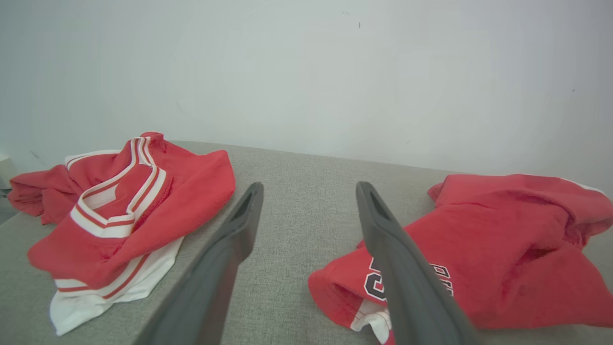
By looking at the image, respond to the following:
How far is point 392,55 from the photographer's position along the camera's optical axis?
1.653ft

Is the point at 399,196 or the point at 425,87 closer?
the point at 399,196

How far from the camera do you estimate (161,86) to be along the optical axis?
539mm

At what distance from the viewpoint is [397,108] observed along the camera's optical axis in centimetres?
55.6

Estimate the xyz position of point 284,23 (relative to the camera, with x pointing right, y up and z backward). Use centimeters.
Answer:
(-4.4, 33.6, -47.9)

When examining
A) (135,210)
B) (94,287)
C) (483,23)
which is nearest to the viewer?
(94,287)

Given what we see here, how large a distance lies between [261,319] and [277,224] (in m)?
0.100

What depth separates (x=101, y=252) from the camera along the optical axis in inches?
7.07

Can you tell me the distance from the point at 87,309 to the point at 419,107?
25.68 inches

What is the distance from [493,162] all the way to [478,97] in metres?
0.195

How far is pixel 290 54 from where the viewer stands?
0.507 meters

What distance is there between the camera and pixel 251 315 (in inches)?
6.99

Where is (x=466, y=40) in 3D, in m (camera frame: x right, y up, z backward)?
(0.353, 0.311, -0.486)

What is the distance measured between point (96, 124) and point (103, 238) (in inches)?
23.02

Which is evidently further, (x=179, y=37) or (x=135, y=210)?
(x=179, y=37)

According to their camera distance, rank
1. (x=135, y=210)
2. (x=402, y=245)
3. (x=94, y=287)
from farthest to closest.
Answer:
(x=135, y=210), (x=94, y=287), (x=402, y=245)

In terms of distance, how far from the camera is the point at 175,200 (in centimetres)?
22.2

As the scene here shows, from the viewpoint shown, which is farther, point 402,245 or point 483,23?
point 483,23

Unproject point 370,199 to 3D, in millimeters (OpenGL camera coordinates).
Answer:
(27, -7, -95)

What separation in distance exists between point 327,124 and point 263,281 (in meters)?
0.451

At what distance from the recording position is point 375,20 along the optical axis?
0.473 m

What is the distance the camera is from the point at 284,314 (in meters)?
0.180

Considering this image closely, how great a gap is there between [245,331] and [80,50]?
28.12 inches
